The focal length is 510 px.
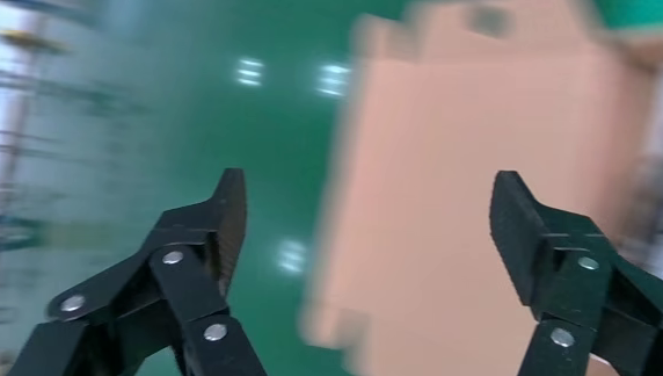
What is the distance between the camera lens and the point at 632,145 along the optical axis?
33.5cm

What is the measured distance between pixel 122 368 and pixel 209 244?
3.2cm

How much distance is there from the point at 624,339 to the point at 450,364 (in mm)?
284

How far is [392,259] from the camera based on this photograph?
0.43 metres

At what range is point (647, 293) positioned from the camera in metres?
0.10

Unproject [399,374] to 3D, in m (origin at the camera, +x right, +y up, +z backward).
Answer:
(0.054, -0.147, -0.404)

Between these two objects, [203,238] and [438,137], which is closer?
[203,238]

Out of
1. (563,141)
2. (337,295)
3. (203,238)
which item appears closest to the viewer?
(203,238)

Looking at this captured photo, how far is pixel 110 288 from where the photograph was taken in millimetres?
104

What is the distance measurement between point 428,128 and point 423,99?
27 millimetres

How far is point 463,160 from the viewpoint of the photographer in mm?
387

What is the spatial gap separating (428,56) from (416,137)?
7.1 centimetres

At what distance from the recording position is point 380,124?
18.03 inches

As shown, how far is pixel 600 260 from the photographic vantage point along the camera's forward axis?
112mm

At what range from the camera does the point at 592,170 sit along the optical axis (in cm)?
31.9

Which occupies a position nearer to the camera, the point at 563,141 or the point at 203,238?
the point at 203,238

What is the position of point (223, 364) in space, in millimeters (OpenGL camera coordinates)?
(-18, -29, -84)

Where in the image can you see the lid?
[485,172]
